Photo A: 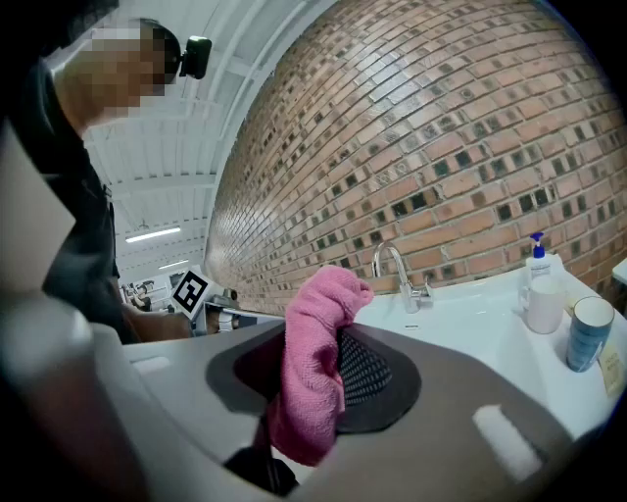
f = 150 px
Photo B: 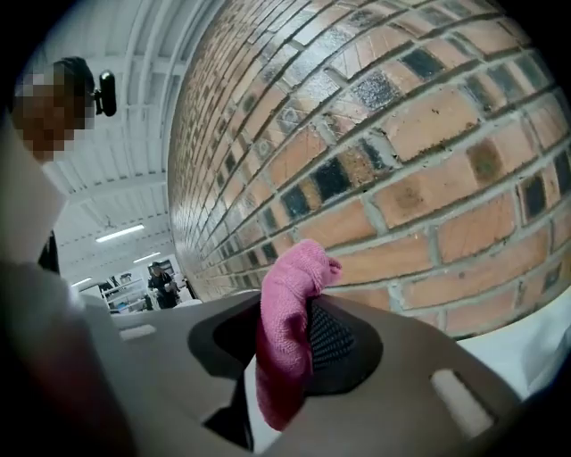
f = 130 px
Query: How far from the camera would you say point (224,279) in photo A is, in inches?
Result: 109.1 inches
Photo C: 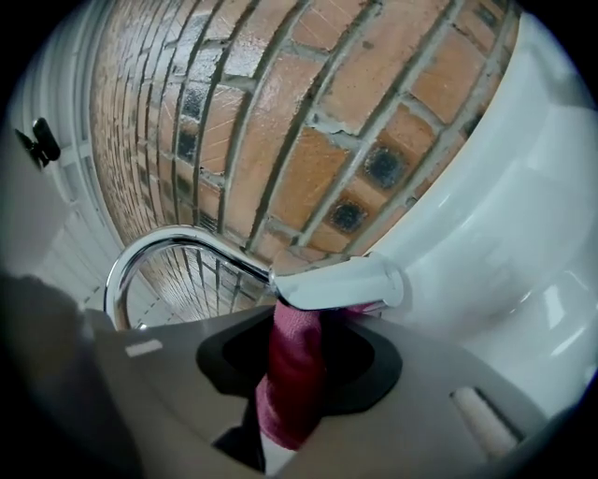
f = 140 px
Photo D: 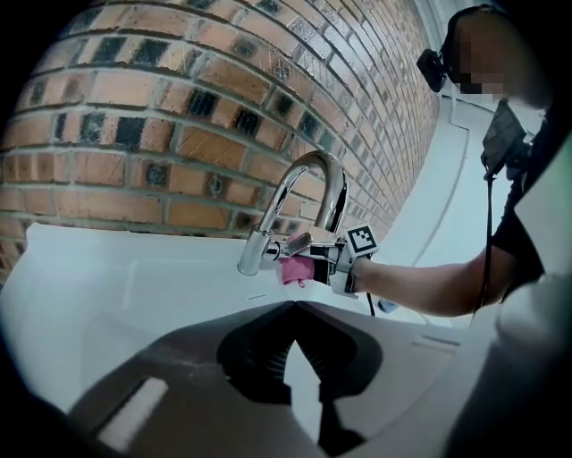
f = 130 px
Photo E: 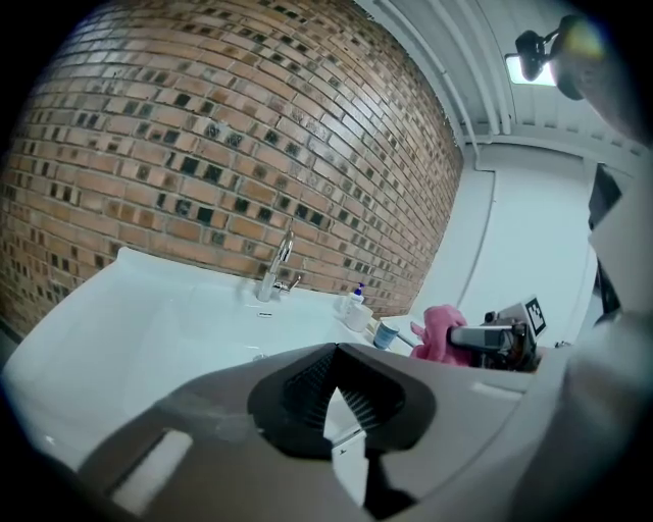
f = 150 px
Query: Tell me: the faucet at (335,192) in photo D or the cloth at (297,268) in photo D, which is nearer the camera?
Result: the faucet
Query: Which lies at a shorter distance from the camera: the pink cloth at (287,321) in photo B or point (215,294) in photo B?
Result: the pink cloth at (287,321) in photo B
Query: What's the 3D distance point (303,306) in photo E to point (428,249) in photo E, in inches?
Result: 43.6 inches
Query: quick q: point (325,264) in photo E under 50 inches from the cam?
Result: yep
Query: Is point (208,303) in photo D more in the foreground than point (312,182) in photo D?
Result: yep
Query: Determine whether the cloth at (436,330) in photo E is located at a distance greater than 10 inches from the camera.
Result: nope
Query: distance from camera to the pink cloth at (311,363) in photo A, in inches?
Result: 2.9 inches
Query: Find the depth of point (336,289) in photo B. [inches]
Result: 7.9 inches
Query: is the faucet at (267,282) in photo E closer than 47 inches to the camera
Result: yep
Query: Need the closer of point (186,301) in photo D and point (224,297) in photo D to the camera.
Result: point (186,301) in photo D
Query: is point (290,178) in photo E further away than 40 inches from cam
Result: nope
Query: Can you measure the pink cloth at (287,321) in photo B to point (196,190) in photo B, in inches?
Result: 25.9 inches
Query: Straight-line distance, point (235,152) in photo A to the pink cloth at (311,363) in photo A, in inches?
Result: 70.3 inches
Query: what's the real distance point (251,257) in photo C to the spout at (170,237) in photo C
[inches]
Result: 3.2 inches
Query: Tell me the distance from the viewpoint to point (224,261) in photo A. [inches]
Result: 93.6 inches
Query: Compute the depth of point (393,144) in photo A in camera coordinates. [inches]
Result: 16.0 inches
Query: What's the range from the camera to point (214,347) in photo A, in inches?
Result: 2.1 inches
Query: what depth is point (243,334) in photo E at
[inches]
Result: 14.0 inches
